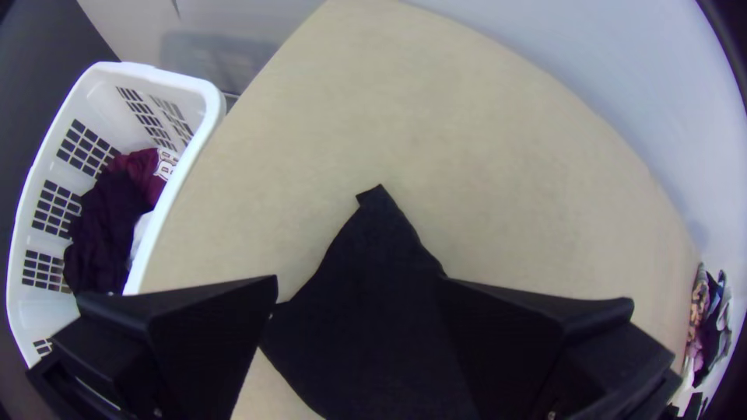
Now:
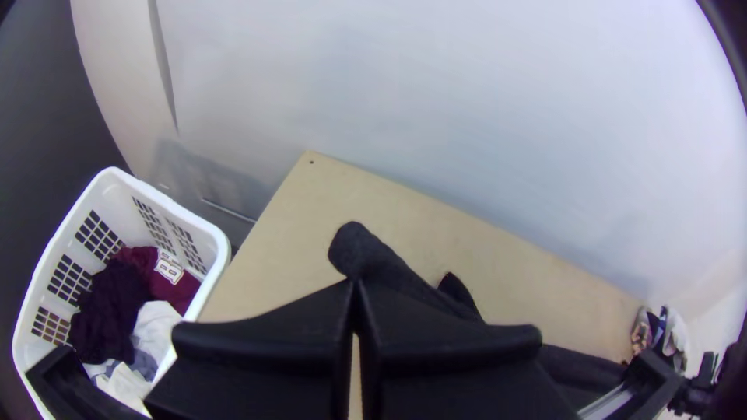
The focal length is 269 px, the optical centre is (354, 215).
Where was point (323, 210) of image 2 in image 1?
[369, 47]
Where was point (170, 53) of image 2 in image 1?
out of view
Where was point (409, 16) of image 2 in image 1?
out of view
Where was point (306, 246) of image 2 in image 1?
[344, 90]
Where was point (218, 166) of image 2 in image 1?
[229, 40]
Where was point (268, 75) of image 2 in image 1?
out of view
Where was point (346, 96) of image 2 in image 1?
out of view
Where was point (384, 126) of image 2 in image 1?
out of view
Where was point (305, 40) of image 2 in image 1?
out of view
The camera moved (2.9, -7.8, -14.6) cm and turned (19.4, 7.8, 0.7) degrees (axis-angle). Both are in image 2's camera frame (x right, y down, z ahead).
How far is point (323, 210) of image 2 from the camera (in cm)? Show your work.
Same point in image 1: (369, 47)
Lens distortion: too large to triangulate
Depth by eye ~ 43.3 cm
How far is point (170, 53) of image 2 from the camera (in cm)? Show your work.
Same point in image 1: out of view, so can't triangulate
Depth by eye ~ 39.1 cm
